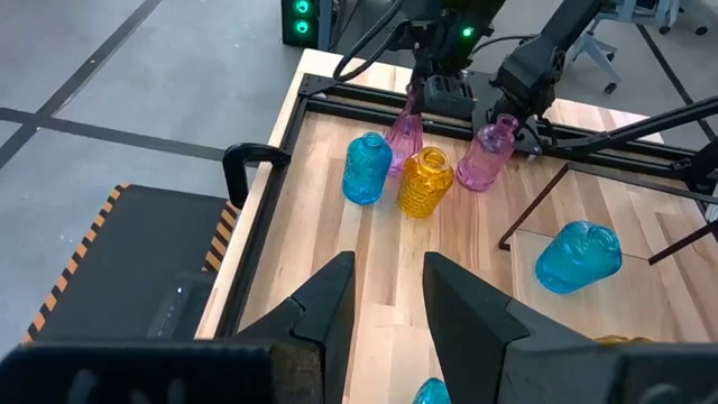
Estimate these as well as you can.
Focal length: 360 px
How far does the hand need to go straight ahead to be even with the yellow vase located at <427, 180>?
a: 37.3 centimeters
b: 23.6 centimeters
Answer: a
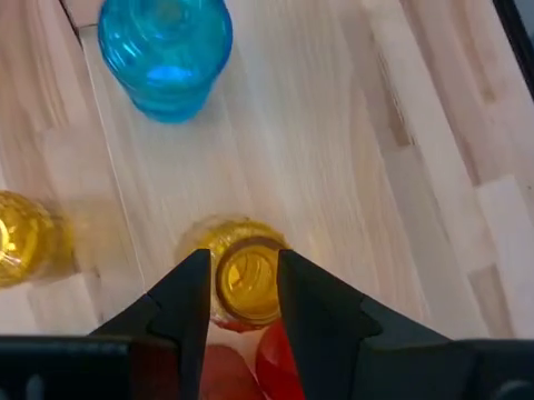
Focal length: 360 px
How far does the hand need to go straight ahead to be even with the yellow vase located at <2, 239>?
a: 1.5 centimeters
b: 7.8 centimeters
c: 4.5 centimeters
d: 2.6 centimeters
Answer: b
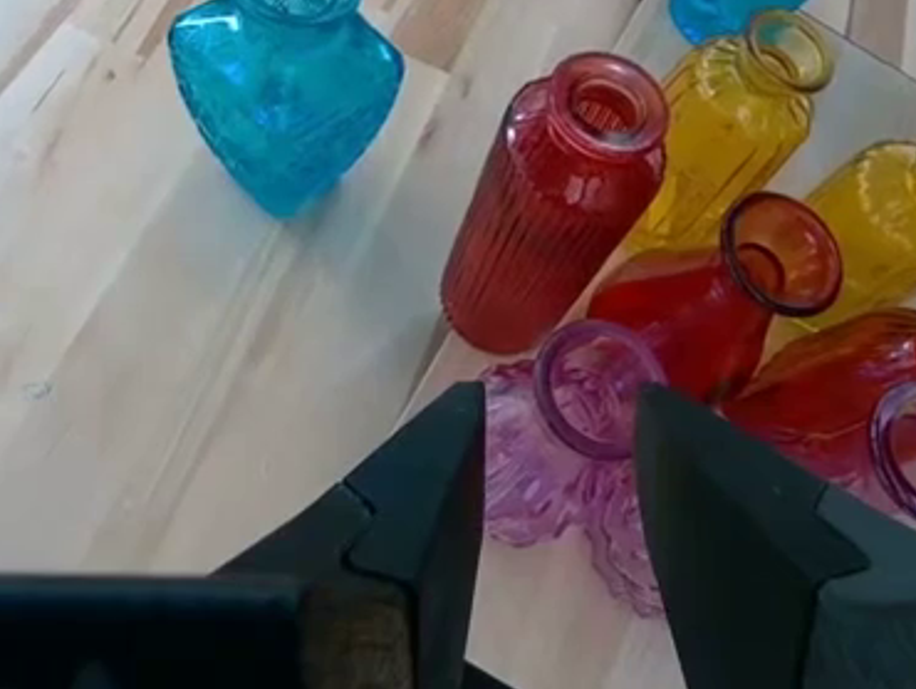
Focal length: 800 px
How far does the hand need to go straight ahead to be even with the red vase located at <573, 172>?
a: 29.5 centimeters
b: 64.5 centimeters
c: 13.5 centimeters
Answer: c
